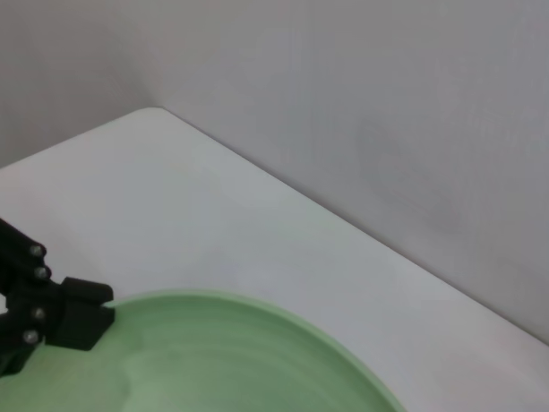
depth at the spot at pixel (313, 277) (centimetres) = 49.8
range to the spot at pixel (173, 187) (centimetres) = 59.9
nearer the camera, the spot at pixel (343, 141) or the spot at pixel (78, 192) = spot at pixel (343, 141)
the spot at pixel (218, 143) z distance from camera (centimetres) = 65.8
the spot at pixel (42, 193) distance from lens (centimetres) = 59.5
